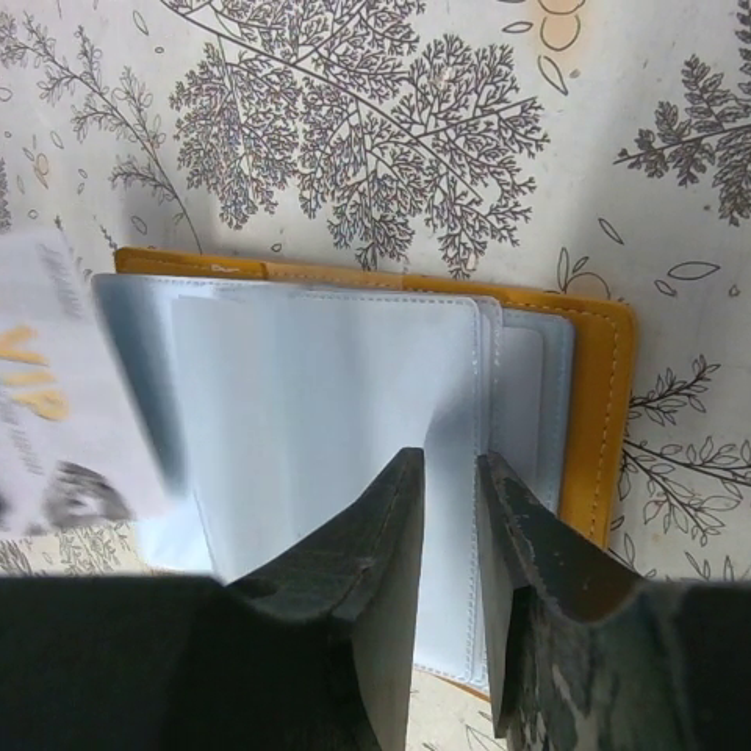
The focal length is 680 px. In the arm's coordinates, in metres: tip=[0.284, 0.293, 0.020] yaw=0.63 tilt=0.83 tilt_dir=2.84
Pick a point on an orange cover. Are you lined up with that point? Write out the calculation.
Orange cover: pixel (601, 319)
Going straight down, the gripper lands at: (455, 463)
Gap right in the picture ~ 0.028 m
Gap up in the picture ~ 0.033 m
Picture right, in the arm's axes = (cos(yaw), sin(yaw)) = (cos(0.63), sin(0.63)) = (0.808, 0.589)
Picture up, in the arm's axes = (-sin(yaw), cos(yaw)) = (-0.589, 0.808)
Move = gap right * picture right + gap up * picture up = 0.028 * (0.808, 0.589) + 0.033 * (-0.589, 0.808) = (0.003, 0.043) m
Goal = tip + move = (0.284, 0.293) + (0.003, 0.043) = (0.287, 0.336) m
Distance to move = sqrt(0.003**2 + 0.043**2) = 0.043 m
Lined up (within 0.02 m)? 0.043 >= 0.02, so no
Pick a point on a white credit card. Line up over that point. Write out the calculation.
White credit card: pixel (2, 352)
Going straight down, the gripper lands at: (455, 463)
Gap right in the picture ~ -0.110 m
Gap up in the picture ~ 0.021 m
Picture right, in the arm's axes = (cos(yaw), sin(yaw)) = (cos(0.63), sin(0.63)) = (0.808, 0.589)
Picture up, in the arm's axes = (-sin(yaw), cos(yaw)) = (-0.589, 0.808)
Move = gap right * picture right + gap up * picture up = -0.110 * (0.808, 0.589) + 0.021 * (-0.589, 0.808) = (-0.101, -0.048) m
Goal = tip + move = (0.284, 0.293) + (-0.101, -0.048) = (0.183, 0.245) m
Distance to move = sqrt((-0.101)**2 + (-0.048)**2) = 0.112 m
Lined up to begin with (within 0.02 m)? 0.112 >= 0.02, so no
